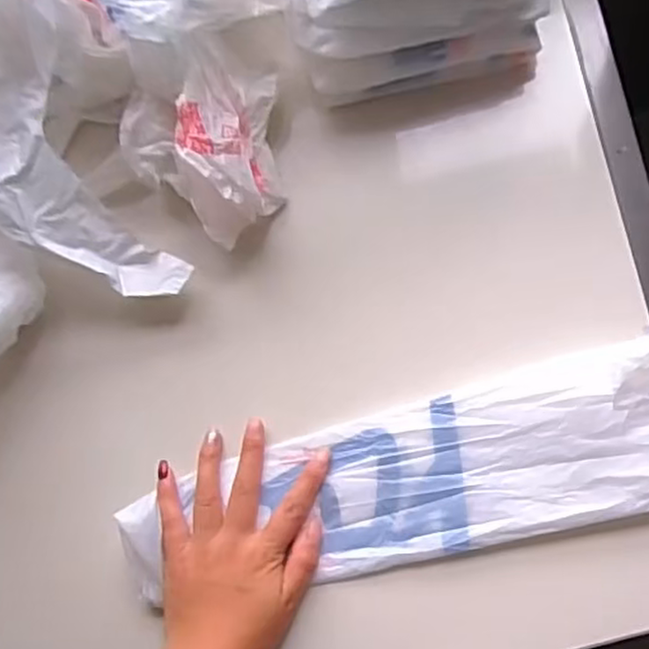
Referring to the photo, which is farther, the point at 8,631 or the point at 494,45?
the point at 8,631

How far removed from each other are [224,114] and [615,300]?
0.326 meters

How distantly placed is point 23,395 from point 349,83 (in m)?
0.322

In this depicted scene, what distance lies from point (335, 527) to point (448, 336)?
20.6cm

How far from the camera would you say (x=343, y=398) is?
57.3 centimetres

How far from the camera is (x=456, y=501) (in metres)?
0.457

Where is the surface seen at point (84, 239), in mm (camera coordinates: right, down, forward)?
(-154, -47, 522)

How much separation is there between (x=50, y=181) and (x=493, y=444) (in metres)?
0.338

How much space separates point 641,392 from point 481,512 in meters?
0.140

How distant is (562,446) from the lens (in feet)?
1.458

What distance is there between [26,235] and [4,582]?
0.307 meters

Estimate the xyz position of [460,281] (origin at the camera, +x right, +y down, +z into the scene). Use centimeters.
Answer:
(12.3, -3.2, 61.2)

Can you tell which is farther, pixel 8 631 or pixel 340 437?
pixel 8 631

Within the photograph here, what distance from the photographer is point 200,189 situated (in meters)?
0.511

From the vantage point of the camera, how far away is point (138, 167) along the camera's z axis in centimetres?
52.9

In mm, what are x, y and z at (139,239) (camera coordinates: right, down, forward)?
(-120, -49, 527)

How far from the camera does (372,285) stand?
600 mm

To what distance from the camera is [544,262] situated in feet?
1.949

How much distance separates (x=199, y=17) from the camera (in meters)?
0.510

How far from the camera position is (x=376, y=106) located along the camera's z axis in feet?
1.841
